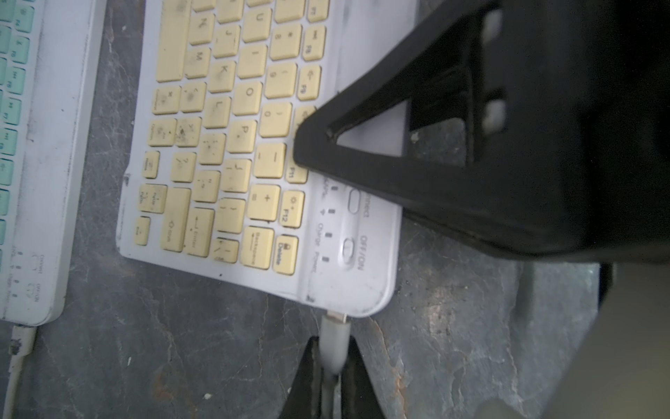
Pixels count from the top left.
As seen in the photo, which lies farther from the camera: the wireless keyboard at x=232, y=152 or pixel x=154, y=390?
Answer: Pixel x=154, y=390 is further away.
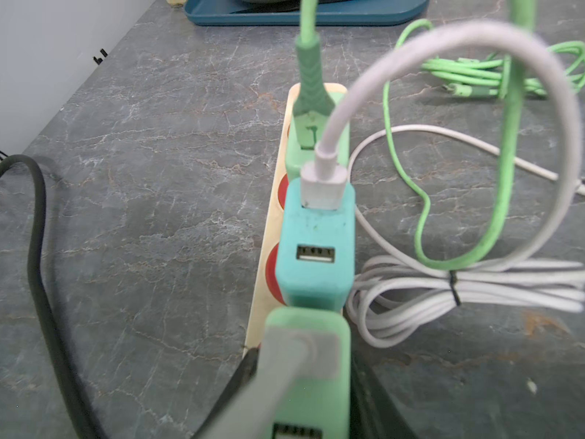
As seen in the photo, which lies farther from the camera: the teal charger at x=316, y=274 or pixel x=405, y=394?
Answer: Pixel x=405, y=394 is further away.
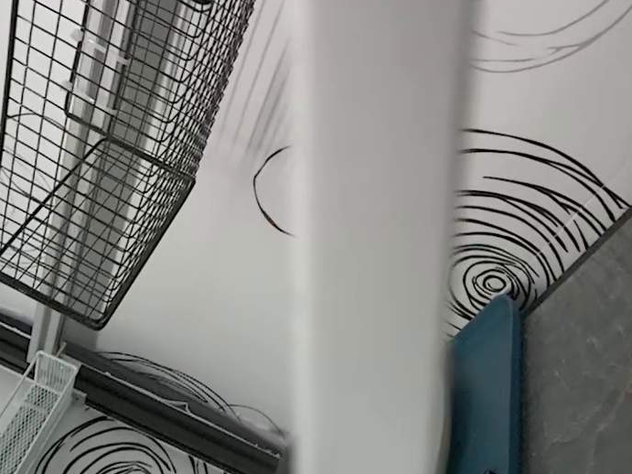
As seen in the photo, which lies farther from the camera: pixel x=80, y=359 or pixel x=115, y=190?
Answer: Pixel x=80, y=359 is further away.
